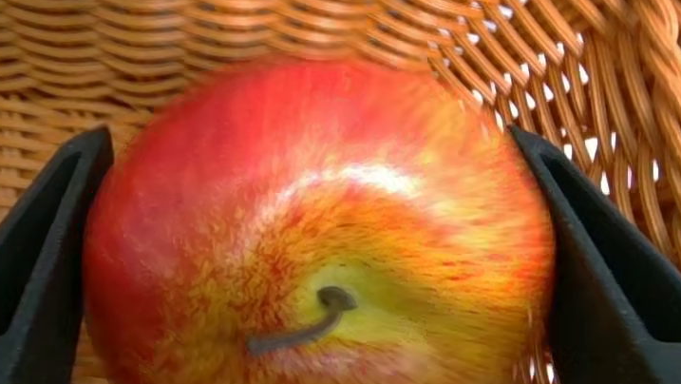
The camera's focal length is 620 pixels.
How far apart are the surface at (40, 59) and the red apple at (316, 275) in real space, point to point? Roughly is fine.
Approximately 12 centimeters
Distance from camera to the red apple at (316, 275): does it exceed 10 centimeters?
No
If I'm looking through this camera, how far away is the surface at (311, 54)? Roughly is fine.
Approximately 17 centimeters
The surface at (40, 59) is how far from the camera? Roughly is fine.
Approximately 16 centimeters
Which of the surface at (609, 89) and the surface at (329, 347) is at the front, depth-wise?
The surface at (329, 347)
